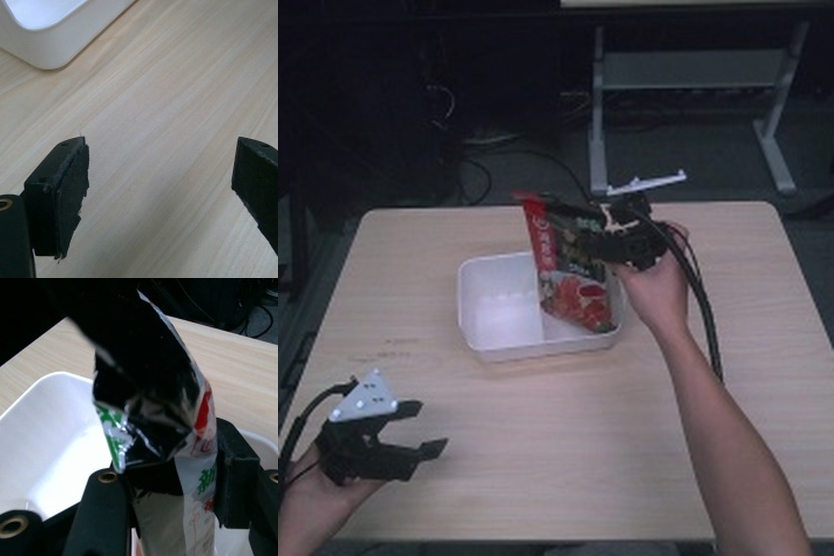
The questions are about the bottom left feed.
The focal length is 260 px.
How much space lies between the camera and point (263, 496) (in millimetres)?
64

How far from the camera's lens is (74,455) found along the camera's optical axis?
11.98 inches

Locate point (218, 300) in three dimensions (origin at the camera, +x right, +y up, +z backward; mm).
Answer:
(391, 569, -1222)

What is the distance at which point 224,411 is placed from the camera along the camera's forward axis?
0.290 metres

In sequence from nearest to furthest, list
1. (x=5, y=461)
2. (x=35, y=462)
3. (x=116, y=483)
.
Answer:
1. (x=116, y=483)
2. (x=5, y=461)
3. (x=35, y=462)

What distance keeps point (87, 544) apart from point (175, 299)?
55.00 inches

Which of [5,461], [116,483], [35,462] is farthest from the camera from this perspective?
[35,462]

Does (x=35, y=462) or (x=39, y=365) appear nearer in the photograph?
(x=35, y=462)

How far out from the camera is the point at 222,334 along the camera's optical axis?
363 millimetres

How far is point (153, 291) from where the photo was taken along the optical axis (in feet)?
4.094

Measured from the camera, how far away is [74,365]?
0.411m

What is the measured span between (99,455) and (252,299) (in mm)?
1378

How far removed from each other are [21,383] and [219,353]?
1.013ft

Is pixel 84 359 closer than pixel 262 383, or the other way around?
pixel 262 383

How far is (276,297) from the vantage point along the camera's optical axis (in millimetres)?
1387

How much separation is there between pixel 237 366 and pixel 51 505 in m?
0.276

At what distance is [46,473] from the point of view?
294mm

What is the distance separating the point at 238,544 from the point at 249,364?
8.51 inches

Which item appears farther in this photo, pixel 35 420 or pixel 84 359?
pixel 84 359

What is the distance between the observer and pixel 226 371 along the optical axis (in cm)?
32.3

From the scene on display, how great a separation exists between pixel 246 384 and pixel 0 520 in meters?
0.299

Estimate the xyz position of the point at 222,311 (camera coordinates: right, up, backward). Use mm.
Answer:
(420, 532, -1257)

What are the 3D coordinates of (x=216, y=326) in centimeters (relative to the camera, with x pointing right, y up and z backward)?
(41.2, 48.0, -133.1)
